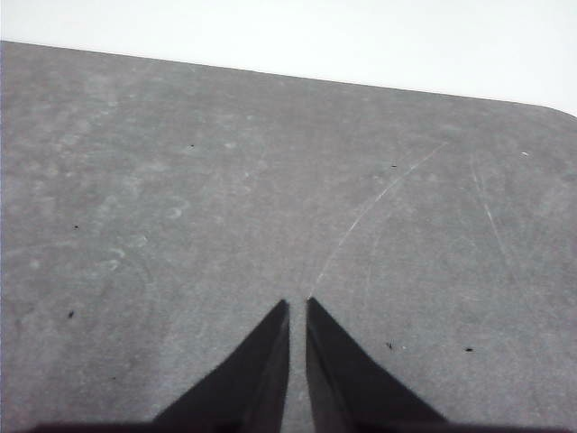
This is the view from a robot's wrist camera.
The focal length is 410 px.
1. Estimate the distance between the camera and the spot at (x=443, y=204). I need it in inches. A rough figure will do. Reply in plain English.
Close to 16 inches.
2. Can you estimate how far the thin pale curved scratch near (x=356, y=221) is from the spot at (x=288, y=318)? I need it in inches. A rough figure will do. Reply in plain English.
The distance is about 10 inches.
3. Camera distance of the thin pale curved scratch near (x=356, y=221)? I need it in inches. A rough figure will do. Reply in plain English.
14 inches.
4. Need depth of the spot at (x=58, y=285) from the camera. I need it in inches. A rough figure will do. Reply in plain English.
It's 10 inches away.
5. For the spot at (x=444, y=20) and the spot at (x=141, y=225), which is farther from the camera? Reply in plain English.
The spot at (x=444, y=20) is farther.
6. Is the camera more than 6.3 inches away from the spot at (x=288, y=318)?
No.
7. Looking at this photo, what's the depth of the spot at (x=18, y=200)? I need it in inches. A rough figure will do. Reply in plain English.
The spot at (x=18, y=200) sits about 13 inches away.
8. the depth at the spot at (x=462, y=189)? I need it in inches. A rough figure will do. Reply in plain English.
About 17 inches.
